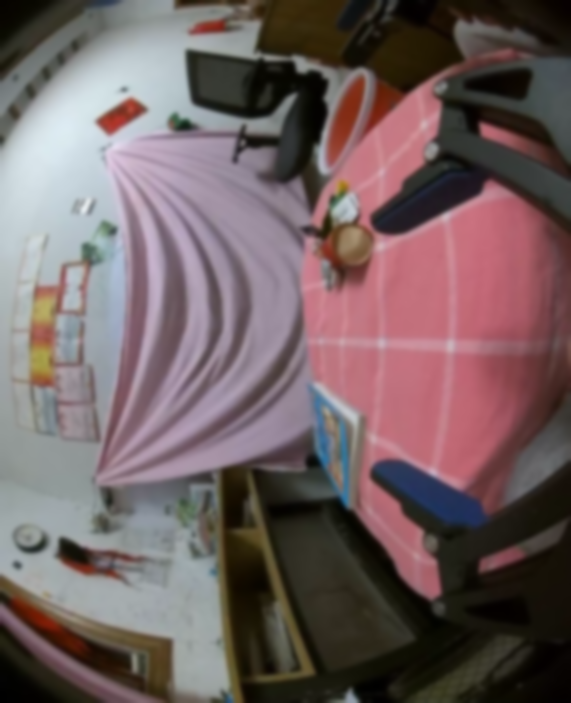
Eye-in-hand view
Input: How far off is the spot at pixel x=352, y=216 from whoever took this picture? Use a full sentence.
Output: The spot at pixel x=352, y=216 appears at a camera distance of 322 mm.
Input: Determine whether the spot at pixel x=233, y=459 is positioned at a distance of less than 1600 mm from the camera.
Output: yes
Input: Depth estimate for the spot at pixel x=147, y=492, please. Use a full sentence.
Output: Looking through the camera, the spot at pixel x=147, y=492 is about 1099 mm away.
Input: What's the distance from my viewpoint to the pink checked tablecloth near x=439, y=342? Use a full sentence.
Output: From the lens, the pink checked tablecloth near x=439, y=342 is about 194 mm away.
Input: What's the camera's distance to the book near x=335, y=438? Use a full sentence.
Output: The z-distance from the camera to the book near x=335, y=438 is 341 mm.
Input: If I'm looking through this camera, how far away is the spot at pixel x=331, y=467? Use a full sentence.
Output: The scene depth at the spot at pixel x=331, y=467 is 391 mm.
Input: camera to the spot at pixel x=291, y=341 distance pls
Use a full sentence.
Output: The camera is separated from the spot at pixel x=291, y=341 by 1201 mm.
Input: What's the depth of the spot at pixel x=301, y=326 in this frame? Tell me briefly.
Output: The depth of the spot at pixel x=301, y=326 is 1212 mm.
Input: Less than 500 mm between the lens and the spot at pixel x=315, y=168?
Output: no
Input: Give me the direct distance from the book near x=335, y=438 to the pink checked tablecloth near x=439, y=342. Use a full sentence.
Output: Taking depth into account, the book near x=335, y=438 and the pink checked tablecloth near x=439, y=342 are 202 mm apart.
